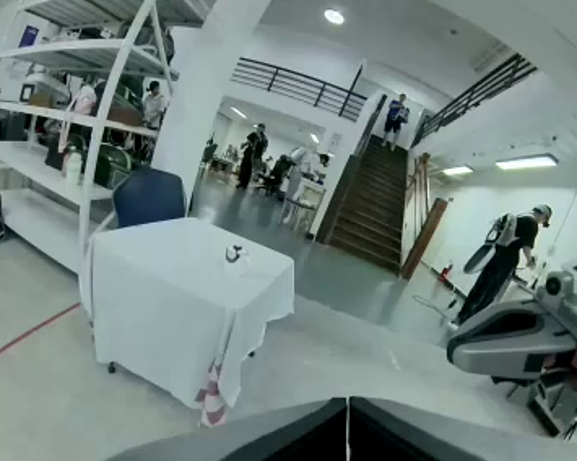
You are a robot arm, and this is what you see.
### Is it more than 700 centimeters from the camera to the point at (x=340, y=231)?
no

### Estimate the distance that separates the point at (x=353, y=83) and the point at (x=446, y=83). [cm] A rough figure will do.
roughly 243 centimeters

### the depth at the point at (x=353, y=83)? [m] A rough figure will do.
roughly 6.00 meters

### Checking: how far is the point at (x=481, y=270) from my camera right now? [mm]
roughly 2106 millimeters

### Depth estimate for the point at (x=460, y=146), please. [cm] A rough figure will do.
roughly 372 centimeters

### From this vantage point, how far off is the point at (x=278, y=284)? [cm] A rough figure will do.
roughly 106 centimeters

